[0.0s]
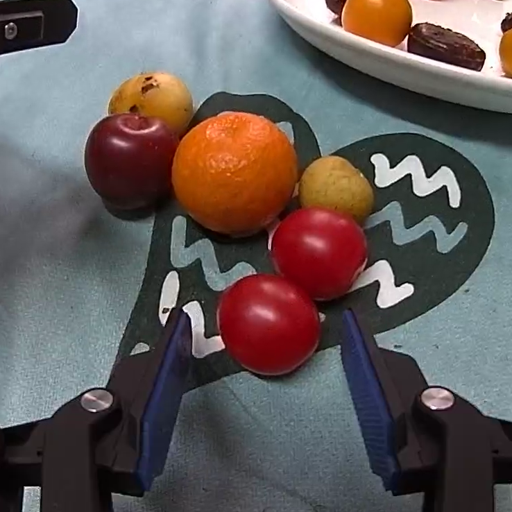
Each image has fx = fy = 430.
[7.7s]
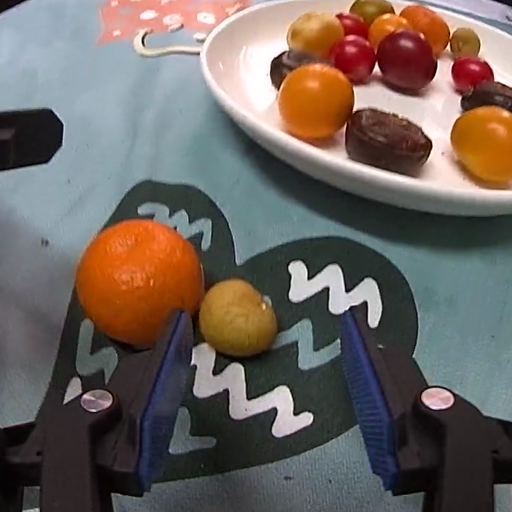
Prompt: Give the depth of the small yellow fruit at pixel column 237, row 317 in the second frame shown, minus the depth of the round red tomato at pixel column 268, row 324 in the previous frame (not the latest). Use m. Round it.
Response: 0.02

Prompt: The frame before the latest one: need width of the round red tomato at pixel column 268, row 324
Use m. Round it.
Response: 0.03

